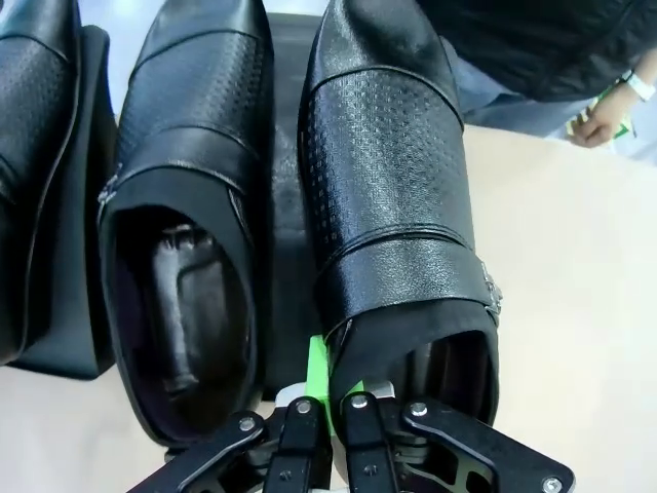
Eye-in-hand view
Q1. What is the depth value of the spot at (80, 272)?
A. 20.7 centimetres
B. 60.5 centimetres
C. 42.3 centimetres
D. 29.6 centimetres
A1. A

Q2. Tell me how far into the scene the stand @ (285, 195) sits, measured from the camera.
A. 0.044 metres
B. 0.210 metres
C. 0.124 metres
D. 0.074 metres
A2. B

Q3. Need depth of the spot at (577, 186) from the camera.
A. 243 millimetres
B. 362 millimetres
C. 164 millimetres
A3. B

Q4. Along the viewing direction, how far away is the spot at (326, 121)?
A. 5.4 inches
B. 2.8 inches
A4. A

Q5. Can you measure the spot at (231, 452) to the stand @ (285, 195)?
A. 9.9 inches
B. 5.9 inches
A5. B

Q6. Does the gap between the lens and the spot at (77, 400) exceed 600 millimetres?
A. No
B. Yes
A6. A

